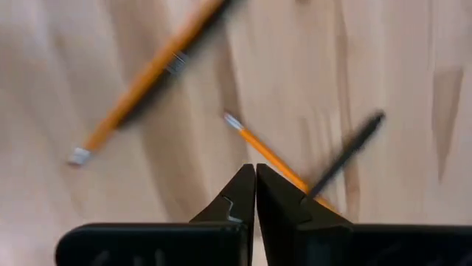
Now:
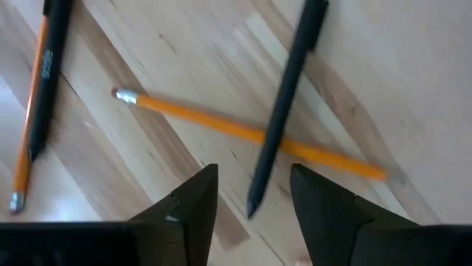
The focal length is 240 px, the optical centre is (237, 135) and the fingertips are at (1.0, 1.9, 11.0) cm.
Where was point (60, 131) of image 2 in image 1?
[154, 114]
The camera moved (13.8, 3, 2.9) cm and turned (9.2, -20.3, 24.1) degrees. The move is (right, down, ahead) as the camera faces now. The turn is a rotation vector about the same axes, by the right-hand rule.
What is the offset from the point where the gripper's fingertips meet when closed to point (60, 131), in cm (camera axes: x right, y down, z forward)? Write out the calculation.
Same point in image 1: (154, 114)
Lens distortion: small
Corrected for the turn = (154, 114) rotated by (-9.2, 20.3, -24.1) degrees = (246, 169)
Shift in x = 246 - 60 = 186 px
Pixels from centre = 246 - 237 = 9 px
Depth = (focal length × move right - pixels from centre × move ahead) / shift = (240 × 13.8 - 9 × 2.9) / 186 = (3312 - 26.1) / 186 = 3285.9 / 186 = 17.7 cm
Right of the camera ≈ -13.3 cm
Down from the camera ≈ -0.2 cm
Offset = (right, down, depth) - fingertips = (-13.3, -0.2, 17.7) - (1.0, 1.9, 11.0) = (-14.3, -2.1, 6.7) cm
Between the fingers? no
